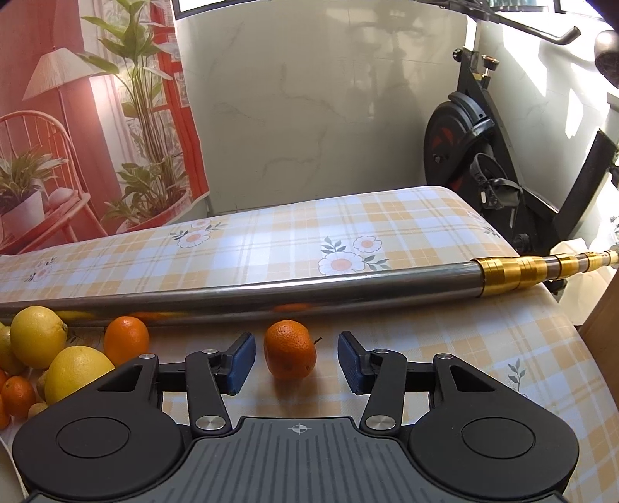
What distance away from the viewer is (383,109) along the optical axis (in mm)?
1082

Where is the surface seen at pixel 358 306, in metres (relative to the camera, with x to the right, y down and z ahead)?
(0.040, 0.024, 0.192)

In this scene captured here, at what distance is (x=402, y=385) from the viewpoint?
0.240 feet

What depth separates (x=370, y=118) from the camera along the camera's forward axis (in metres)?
1.11

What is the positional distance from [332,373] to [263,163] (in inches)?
46.80

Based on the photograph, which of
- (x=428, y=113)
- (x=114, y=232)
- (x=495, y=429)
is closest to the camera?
(x=495, y=429)

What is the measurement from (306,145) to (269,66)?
0.39 metres

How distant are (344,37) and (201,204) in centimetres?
93.3

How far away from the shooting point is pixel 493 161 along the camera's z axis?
50.4 cm

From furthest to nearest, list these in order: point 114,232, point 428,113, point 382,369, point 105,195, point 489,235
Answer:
point 428,113
point 114,232
point 105,195
point 489,235
point 382,369

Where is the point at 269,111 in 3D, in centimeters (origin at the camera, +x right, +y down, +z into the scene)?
(-12.3, -66.7, 107.4)

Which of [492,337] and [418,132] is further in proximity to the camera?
[418,132]

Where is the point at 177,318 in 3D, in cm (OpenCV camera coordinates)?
(-8.9, 3.4, 19.7)

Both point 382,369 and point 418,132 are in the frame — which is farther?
point 418,132

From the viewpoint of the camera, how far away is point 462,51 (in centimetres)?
60.6

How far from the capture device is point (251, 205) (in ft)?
4.36

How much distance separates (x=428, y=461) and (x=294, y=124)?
126.1cm

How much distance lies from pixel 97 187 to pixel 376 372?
3.076 ft

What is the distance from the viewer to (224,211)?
131.7 cm

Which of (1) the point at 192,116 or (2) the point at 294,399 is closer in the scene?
(2) the point at 294,399

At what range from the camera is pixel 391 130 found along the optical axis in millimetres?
1142

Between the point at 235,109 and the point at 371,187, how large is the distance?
71.8cm

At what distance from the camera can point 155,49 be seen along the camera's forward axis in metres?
0.68
